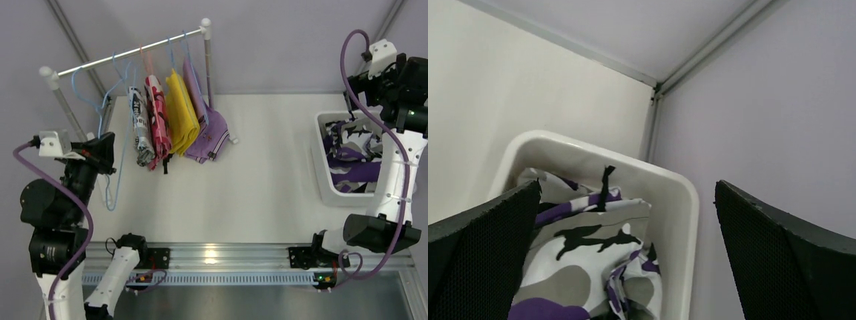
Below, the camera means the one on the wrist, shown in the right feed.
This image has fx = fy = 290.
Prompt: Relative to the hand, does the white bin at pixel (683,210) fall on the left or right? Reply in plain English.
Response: The answer is right.

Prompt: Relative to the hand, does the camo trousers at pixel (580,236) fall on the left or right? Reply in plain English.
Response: The answer is left.

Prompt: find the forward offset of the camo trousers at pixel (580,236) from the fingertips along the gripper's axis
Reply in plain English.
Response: Something like 1.8 inches.

